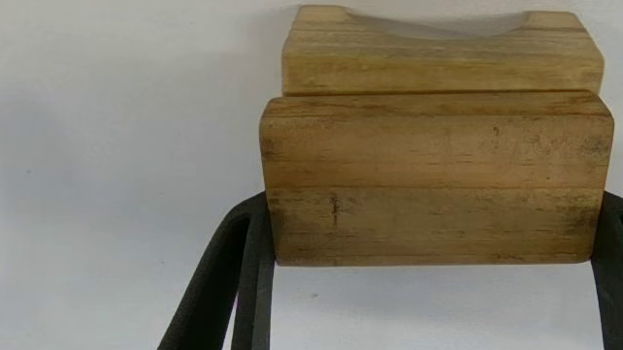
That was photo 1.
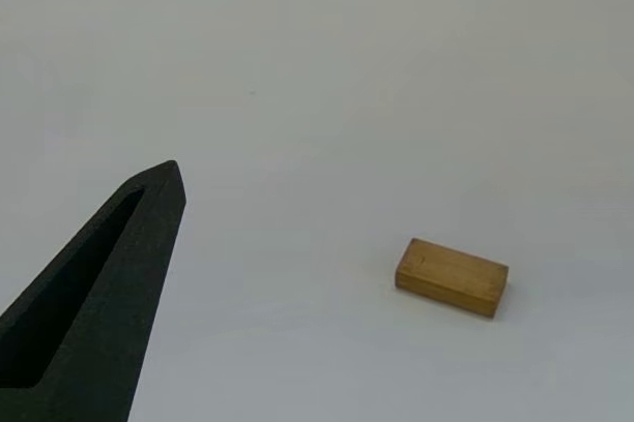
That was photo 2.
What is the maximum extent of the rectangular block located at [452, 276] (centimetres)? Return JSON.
{"estimate_cm": 5.7}
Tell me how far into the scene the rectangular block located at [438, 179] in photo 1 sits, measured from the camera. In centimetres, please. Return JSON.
{"estimate_cm": 12.4}
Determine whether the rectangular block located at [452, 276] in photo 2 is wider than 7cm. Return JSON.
{"estimate": false}
